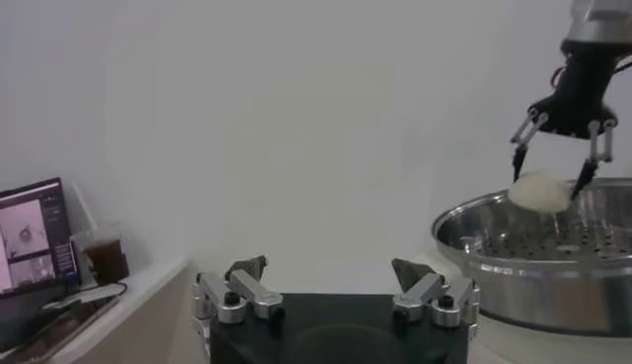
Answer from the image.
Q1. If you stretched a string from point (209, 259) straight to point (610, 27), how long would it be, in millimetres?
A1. 770 millimetres.

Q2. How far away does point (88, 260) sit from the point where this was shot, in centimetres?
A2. 68.0 centimetres.

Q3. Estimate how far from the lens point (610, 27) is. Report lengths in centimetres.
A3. 33.0 centimetres.

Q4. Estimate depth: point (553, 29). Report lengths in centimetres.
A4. 61.3 centimetres.

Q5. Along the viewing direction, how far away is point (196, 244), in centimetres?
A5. 74.8 centimetres.

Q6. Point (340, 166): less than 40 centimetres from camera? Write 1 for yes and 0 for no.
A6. 0

